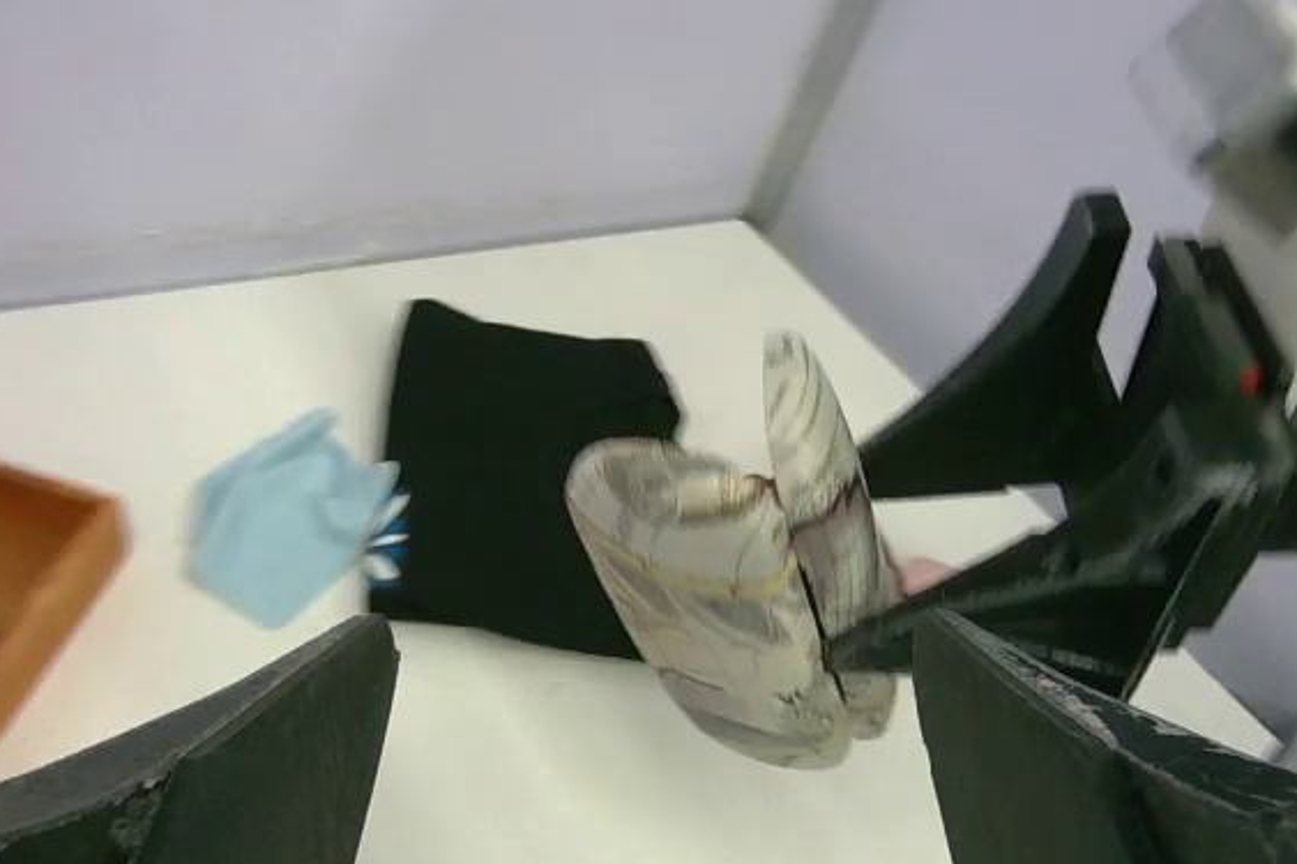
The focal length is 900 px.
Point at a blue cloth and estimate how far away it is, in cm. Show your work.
Position in the image: (284, 514)
Endpoints: (223, 464), (349, 568)
Size in pixels = sqrt((349 - 223)**2 + (568 - 464)**2) = 163 px
Physical size ~ 10.2 cm
Distance = focal length * physical size / size in pixels = 900 * 10.2 / 163 = 56.3 cm
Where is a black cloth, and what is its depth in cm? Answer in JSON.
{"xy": [498, 406], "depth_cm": 62.6}
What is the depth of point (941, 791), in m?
0.134
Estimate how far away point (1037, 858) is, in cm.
9.9
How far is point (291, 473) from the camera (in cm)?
54.9
